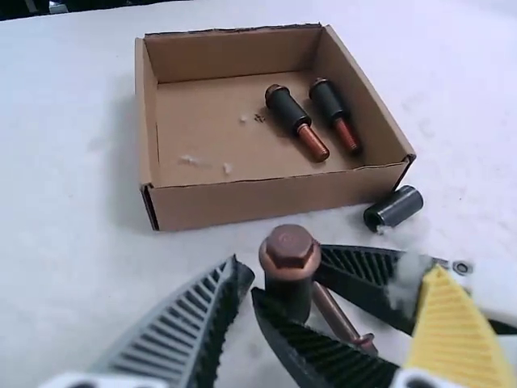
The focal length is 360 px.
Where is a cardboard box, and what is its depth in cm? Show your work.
Location: (266, 203)
Opposite edges: (140, 133), (392, 116)
Size in the image = sqrt((392 - 140)**2 + (133 - 116)**2) = 253 px
True size ~ 15.5 cm
Depth = focal length * true size / size in the image = 360 * 15.5 / 253 = 22.1 cm
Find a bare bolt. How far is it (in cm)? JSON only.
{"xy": [339, 316], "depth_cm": 18.1}
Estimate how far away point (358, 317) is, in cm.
19.2
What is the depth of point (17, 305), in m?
0.190
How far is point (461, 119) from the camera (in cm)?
29.1
